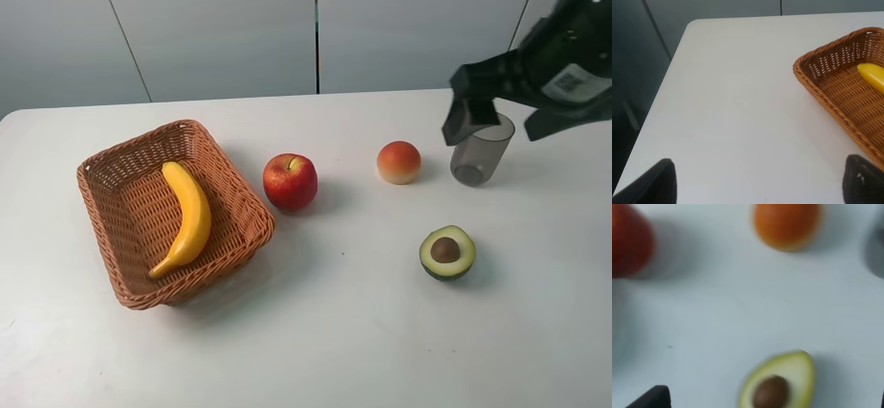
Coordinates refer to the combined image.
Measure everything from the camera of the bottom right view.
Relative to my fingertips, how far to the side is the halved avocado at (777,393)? 0.7 cm to the right.
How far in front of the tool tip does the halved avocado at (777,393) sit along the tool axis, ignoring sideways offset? 11.5 cm.
